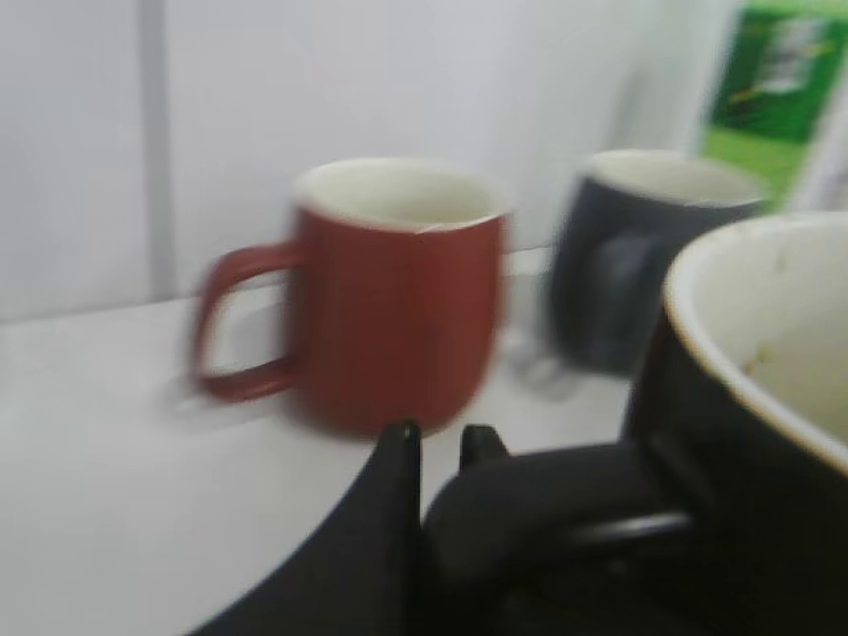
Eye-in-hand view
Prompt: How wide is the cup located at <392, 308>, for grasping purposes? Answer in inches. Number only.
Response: 3.9

